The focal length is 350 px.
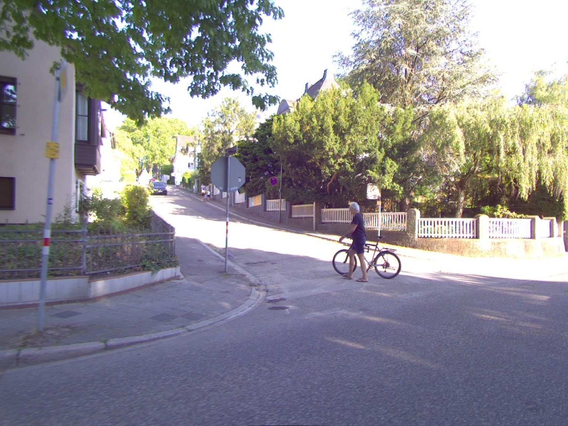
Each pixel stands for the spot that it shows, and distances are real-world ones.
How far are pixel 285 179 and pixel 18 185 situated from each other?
1536 centimetres

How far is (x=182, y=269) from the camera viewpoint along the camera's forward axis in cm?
848

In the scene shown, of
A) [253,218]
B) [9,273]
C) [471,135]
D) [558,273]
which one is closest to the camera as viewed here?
[9,273]

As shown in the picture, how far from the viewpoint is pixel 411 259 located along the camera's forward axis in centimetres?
1188

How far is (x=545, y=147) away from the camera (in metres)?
16.2

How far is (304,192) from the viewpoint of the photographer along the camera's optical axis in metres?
21.2

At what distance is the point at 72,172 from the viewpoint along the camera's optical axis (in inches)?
522

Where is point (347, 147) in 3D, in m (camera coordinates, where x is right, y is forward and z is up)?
(3.31, 18.16, 3.26)

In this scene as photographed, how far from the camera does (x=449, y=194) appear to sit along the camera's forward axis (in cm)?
2473

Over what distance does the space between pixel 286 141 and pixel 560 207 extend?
14.9 metres

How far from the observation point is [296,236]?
53.9 ft

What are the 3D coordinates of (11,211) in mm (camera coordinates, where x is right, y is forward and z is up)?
(-9064, 11777, 61)

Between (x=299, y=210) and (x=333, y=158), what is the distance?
4916mm

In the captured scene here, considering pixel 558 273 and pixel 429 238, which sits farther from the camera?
pixel 429 238

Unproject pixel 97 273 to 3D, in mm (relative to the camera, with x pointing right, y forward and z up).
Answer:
(-3250, 6132, -1006)

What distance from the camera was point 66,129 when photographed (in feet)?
40.9

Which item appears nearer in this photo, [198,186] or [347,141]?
[347,141]

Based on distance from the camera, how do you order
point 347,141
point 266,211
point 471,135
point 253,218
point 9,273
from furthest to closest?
point 266,211
point 253,218
point 347,141
point 471,135
point 9,273

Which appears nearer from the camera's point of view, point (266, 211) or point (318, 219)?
point (318, 219)

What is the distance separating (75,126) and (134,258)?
8640 mm

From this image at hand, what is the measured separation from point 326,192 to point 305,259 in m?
10.0

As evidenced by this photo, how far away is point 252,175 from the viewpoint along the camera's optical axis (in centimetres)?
2739

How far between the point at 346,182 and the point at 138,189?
9923 mm
